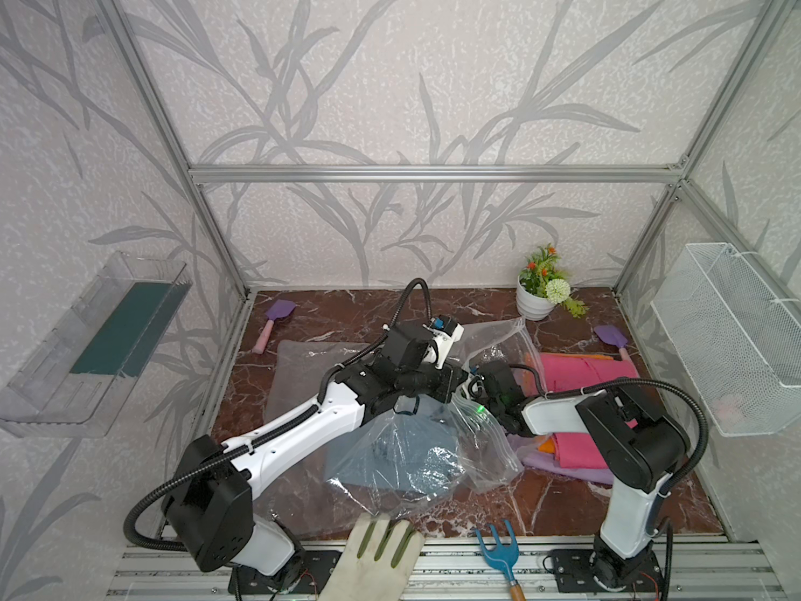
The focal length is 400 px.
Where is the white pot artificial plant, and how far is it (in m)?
(542, 283), 1.030 m
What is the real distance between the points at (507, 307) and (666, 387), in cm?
69.3
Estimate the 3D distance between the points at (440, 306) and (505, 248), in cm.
25.5
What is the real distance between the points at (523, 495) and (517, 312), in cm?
52.4
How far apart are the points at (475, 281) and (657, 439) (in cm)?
80.5
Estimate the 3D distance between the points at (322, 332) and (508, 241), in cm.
59.9
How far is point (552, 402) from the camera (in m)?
0.66
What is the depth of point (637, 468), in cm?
49.3
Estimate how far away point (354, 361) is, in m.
0.64
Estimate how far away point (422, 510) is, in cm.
82.6
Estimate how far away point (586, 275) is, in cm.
125.0
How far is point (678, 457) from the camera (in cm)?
52.0
